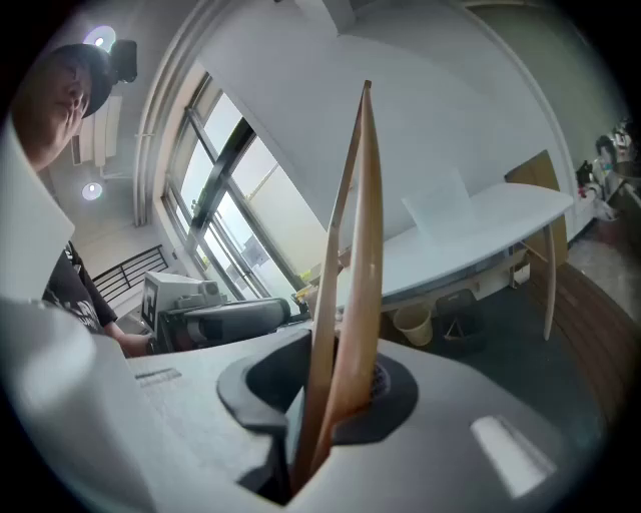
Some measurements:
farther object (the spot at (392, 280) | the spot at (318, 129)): The spot at (318, 129)
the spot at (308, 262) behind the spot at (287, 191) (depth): 275 millimetres
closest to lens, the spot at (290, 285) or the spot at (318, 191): The spot at (318, 191)
